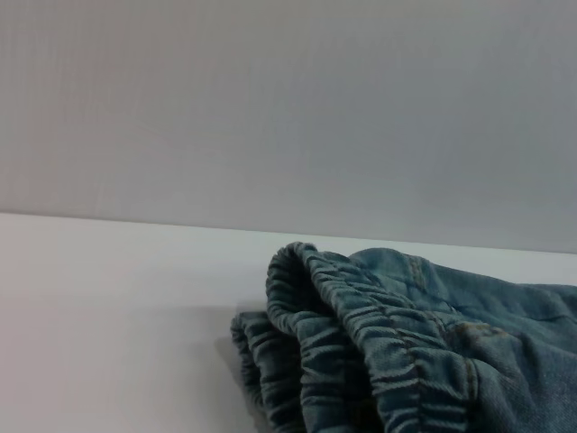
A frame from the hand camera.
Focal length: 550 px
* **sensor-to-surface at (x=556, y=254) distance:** 0.526 meters.
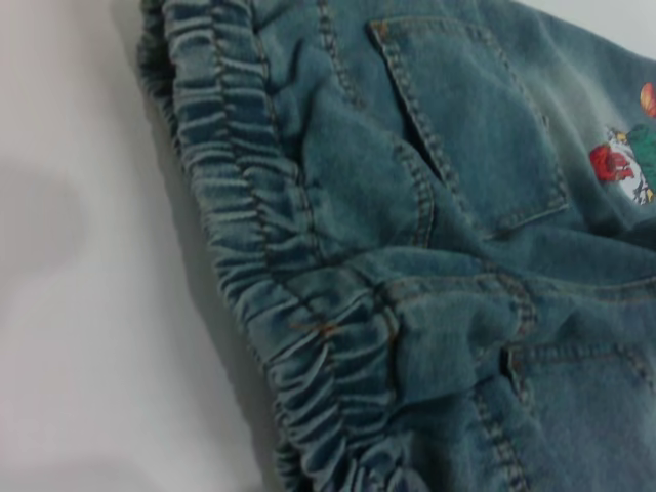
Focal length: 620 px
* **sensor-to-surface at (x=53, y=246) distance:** 0.239 meters.
